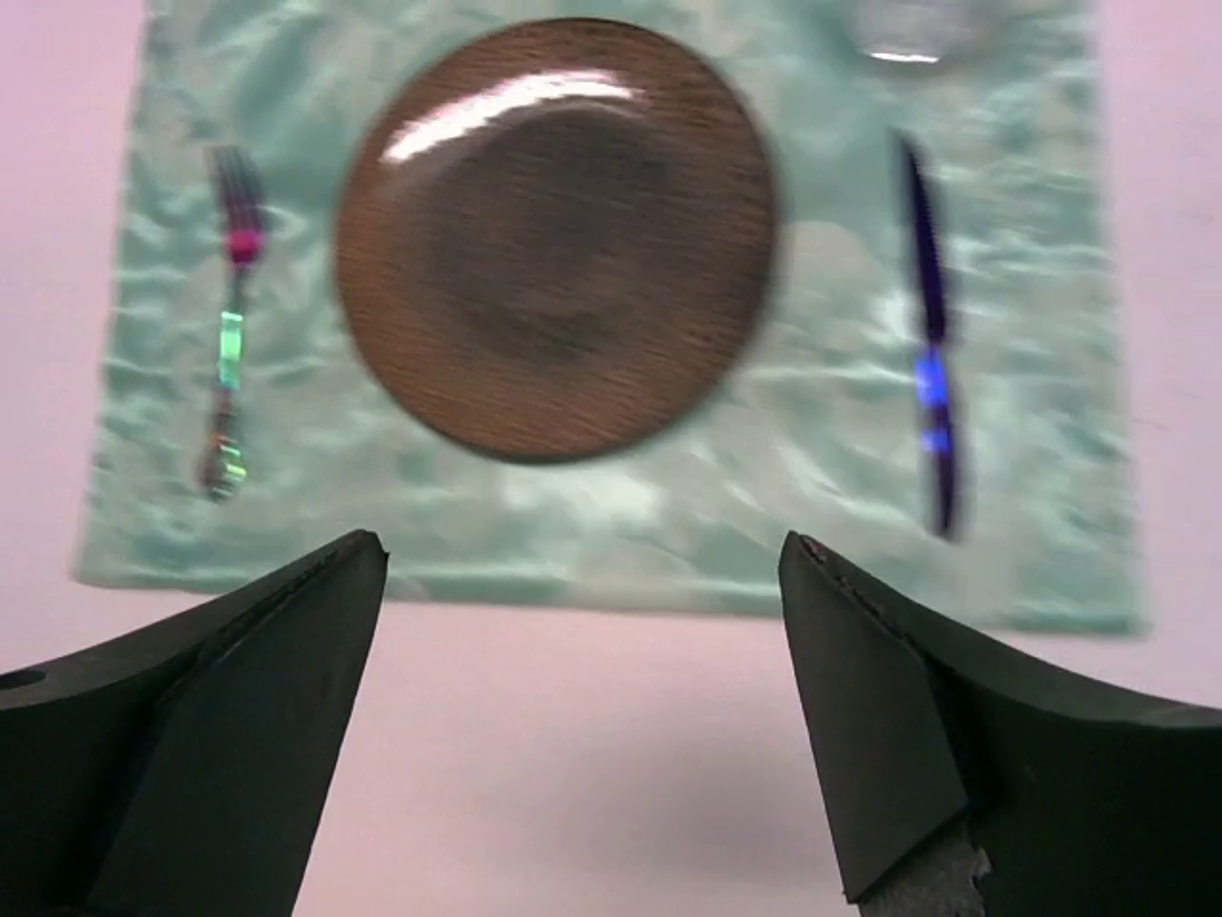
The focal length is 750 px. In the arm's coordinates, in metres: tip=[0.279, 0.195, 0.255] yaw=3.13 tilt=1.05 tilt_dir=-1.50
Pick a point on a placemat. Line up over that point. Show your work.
Placemat: at (673, 524)
Where the gripper would land: (672, 576)
Error right in the image ≈ 0.001 m
Error up in the image ≈ 0.027 m
Image right, in the arm's axes = (cos(yaw), sin(yaw)) = (cos(3.13), sin(3.13)) = (-1.000, 0.012)
Image up, in the arm's axes = (-sin(yaw), cos(yaw)) = (-0.012, -1.000)
Move = error right × image right + error up × image up = 0.001 × (-1.000, 0.012) + 0.027 × (-0.012, -1.000) = (-0.001, -0.027) m
Goal = tip + move = (0.279, 0.195) + (-0.001, -0.027) = (0.278, 0.168) m
Distance to move = √((-0.001)² + (-0.027)²) = 0.027 m
Lined up to begin with (within 0.02 m)? 0.027 ≥ 0.02, so no
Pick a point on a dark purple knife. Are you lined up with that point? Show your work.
Dark purple knife: at (936, 392)
Where the gripper would land: (672, 576)
Error right in the image ≈ 0.134 m
Error up in the image ≈ 0.092 m
Image right, in the arm's axes = (cos(yaw), sin(yaw)) = (cos(3.13), sin(3.13)) = (-1.000, 0.012)
Image up, in the arm's axes = (-sin(yaw), cos(yaw)) = (-0.012, -1.000)
Move = error right × image right + error up × image up = 0.134 × (-1.000, 0.012) + 0.092 × (-0.012, -1.000) = (-0.135, -0.090) m
Goal = tip + move = (0.279, 0.195) + (-0.135, -0.090) = (0.144, 0.105) m
Distance to move = √((-0.135)² + (-0.090)²) = 0.162 m
Lined up (within 0.02 m)? 0.162 ≥ 0.02, so no
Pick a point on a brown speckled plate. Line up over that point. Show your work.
Brown speckled plate: at (558, 228)
Where the gripper would land: (672, 576)
Error right in the image ≈ -0.060 m
Error up in the image ≈ 0.188 m
Image right, in the arm's axes = (cos(yaw), sin(yaw)) = (cos(3.13), sin(3.13)) = (-1.000, 0.012)
Image up, in the arm's axes = (-sin(yaw), cos(yaw)) = (-0.012, -1.000)
Move = error right × image right + error up × image up = -0.060 × (-1.000, 0.012) + 0.188 × (-0.012, -1.000) = (0.058, -0.189) m
Goal = tip + move = (0.279, 0.195) + (0.058, -0.189) = (0.337, 0.006) m
Distance to move = √(0.058² + (-0.189)²) = 0.198 m
Lined up to begin with (within 0.02 m)? 0.198 ≥ 0.02, so no
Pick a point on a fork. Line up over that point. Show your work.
Fork: at (222, 469)
Where the gripper would land: (672, 576)
Error right in the image ≈ -0.257 m
Error up in the image ≈ 0.060 m
Image right, in the arm's axes = (cos(yaw), sin(yaw)) = (cos(3.13), sin(3.13)) = (-1.000, 0.012)
Image up, in the arm's axes = (-sin(yaw), cos(yaw)) = (-0.012, -1.000)
Move = error right × image right + error up × image up = -0.257 × (-1.000, 0.012) + 0.060 × (-0.012, -1.000) = (0.256, -0.063) m
Goal = tip + move = (0.279, 0.195) + (0.256, -0.063) = (0.535, 0.132) m
Distance to move = √(0.256² + (-0.063)²) = 0.264 m
Lined up to begin with (within 0.02 m)? 0.264 ≥ 0.02, so no
